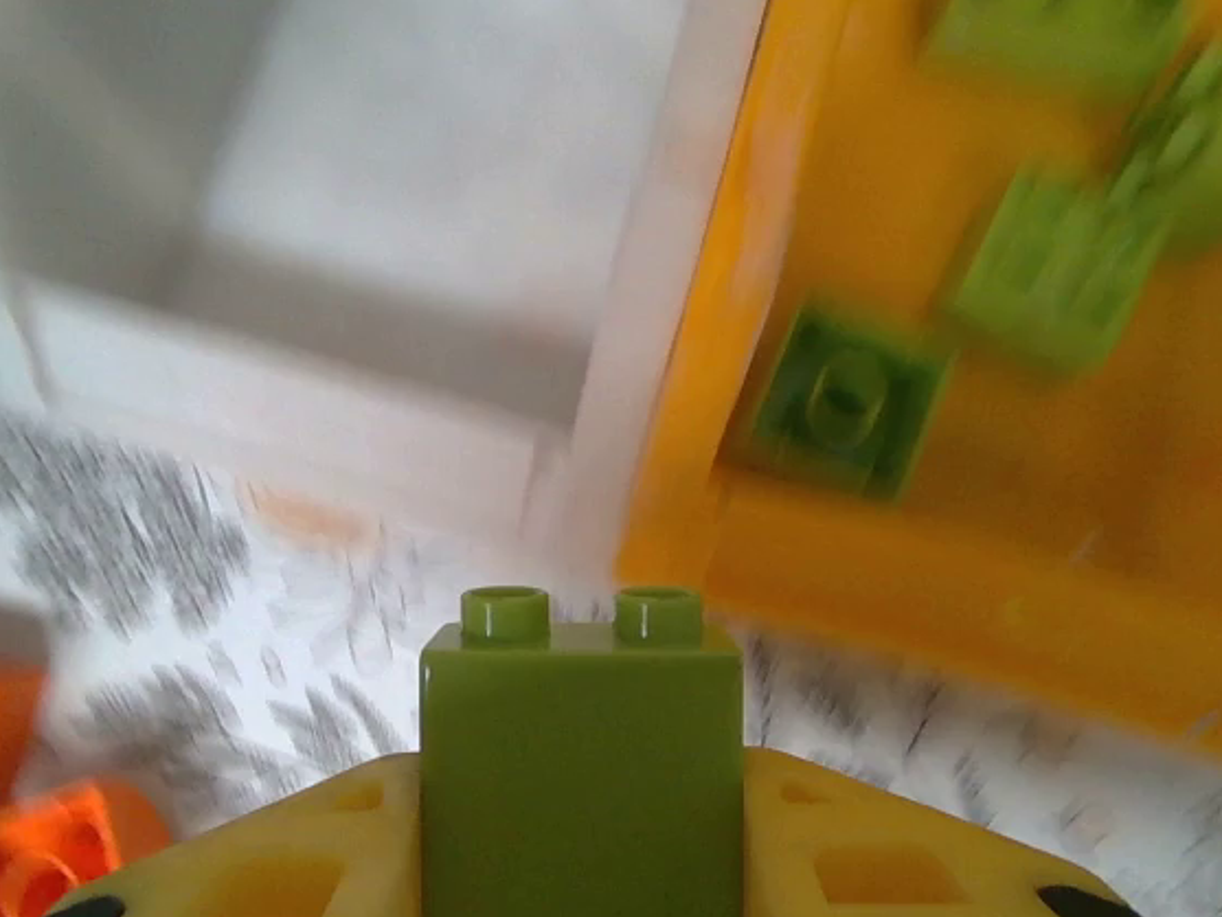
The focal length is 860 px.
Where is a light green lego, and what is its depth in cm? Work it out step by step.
Position in the image: (582, 744)
Edges: (422, 793), (740, 793)
Span in pixels = 740 − 422 = 318 px
Real span ≈ 3.0 cm
Depth = focal length × real span ÷ span in pixels = 860 × 3.0 ÷ 318 = 8.1 cm
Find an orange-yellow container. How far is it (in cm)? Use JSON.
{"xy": [1093, 553], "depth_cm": 17.6}
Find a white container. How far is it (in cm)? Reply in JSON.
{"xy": [336, 220], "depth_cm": 19.2}
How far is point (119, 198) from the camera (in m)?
0.156
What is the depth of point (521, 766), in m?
0.081
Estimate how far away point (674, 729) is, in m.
0.081
